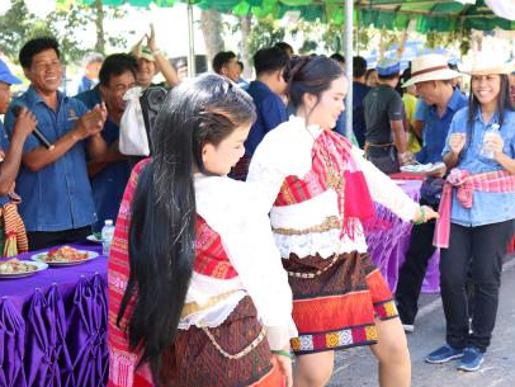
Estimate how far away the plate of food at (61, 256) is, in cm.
320.0
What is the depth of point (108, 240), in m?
3.37
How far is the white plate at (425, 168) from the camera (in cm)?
421.3
